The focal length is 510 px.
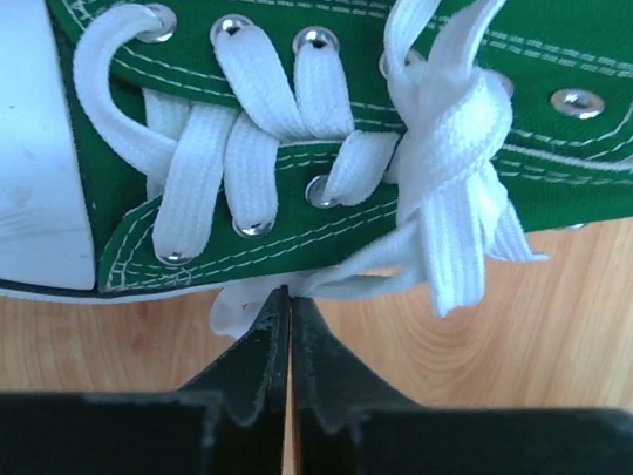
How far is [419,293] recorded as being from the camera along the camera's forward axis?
6.88 inches

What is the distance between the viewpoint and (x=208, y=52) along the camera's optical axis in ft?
0.337

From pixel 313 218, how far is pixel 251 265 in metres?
0.019

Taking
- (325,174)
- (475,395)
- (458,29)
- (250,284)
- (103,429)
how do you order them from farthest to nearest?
(475,395) > (250,284) > (325,174) > (458,29) > (103,429)

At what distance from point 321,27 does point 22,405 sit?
0.303 ft

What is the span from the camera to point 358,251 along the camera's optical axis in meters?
0.122

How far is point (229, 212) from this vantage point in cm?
11.0

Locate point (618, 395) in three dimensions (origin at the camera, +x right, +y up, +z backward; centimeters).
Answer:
(11.8, -6.2, -20.2)

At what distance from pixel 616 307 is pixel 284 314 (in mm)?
138

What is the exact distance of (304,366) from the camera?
3.57 inches

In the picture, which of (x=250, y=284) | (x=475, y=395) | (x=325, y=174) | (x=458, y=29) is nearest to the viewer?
(x=458, y=29)

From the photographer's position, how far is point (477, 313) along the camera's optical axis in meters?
0.181

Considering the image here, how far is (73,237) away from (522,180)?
0.096 meters

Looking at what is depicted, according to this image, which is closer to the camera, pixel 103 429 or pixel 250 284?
pixel 103 429

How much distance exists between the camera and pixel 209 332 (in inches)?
6.46

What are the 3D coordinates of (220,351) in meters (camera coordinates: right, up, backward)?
(-0.032, -0.038, -0.166)

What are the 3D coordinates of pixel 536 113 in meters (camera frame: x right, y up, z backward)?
(0.042, 0.024, -0.099)

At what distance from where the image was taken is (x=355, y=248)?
121mm

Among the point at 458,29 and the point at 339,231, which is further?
the point at 339,231

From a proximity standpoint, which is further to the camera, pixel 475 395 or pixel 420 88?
pixel 475 395

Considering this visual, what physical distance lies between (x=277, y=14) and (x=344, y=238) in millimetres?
51

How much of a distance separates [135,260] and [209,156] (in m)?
0.030

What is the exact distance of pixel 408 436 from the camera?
0.033m
